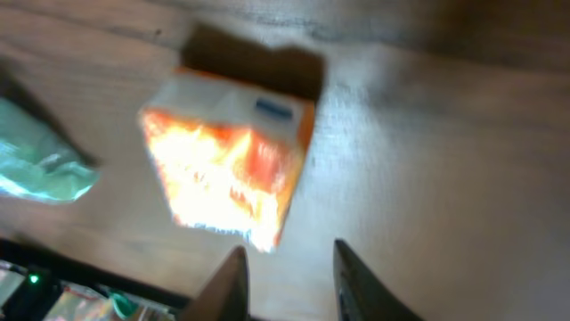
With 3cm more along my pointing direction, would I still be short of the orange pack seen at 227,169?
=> No.
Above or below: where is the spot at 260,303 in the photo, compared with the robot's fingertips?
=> Below.
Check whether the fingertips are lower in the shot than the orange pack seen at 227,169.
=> Yes.
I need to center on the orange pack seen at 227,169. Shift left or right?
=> left
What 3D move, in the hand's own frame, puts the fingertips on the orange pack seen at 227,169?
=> Left: 1.8cm, up: 2.8cm and forward: 1.4cm.
